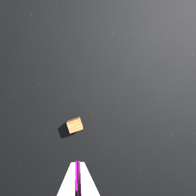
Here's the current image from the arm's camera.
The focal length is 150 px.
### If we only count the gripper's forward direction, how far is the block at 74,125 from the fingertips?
approximately 25.8 centimeters

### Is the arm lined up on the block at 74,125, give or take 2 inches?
no

